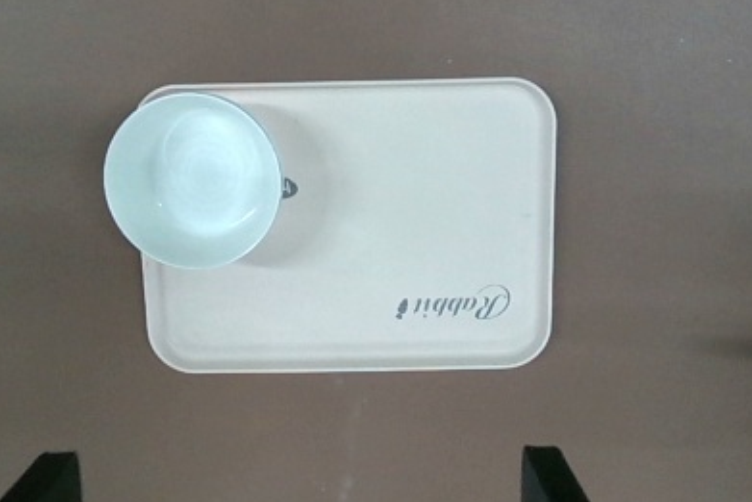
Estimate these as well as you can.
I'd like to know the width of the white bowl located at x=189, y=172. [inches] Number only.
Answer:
4.7
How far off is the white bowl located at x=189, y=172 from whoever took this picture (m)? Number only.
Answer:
0.535
